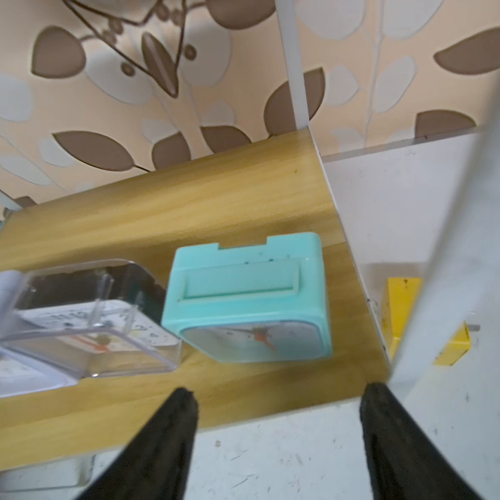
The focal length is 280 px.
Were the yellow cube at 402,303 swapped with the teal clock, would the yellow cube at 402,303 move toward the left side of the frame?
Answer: Yes.
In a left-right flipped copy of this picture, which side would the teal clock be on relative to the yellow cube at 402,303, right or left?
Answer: Right.
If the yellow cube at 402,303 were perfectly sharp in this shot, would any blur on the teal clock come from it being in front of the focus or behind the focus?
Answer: In front of the focus.
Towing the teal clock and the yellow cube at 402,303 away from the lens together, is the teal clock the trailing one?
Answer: Yes.
